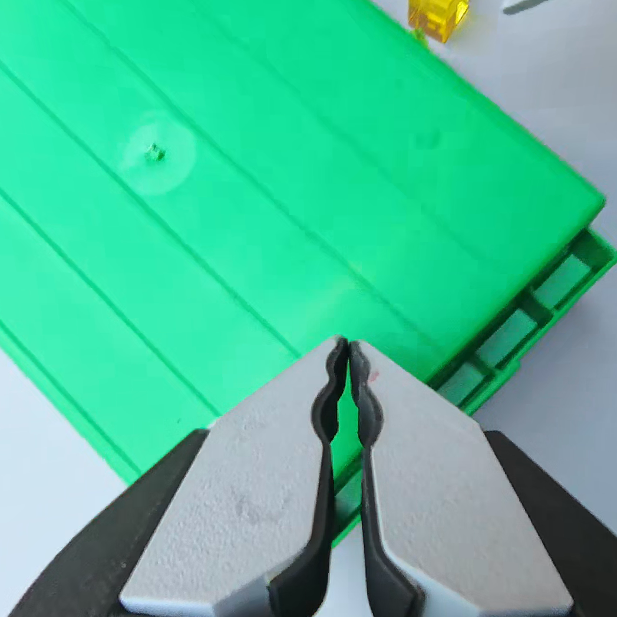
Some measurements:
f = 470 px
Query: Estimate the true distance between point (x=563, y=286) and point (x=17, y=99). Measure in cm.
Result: Roughly 22.6cm.
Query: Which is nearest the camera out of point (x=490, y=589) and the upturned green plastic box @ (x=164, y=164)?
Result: Point (x=490, y=589).
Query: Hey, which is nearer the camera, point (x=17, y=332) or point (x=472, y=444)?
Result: Point (x=472, y=444).
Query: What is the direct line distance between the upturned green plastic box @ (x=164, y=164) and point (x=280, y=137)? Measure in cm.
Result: Roughly 4.4cm.
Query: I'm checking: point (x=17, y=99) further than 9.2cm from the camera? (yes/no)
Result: Yes.
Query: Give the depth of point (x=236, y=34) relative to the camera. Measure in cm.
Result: Roughly 19.7cm.
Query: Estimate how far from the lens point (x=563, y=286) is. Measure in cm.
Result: Roughly 19.2cm.
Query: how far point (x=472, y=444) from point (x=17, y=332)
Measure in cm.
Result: Roughly 17.2cm.
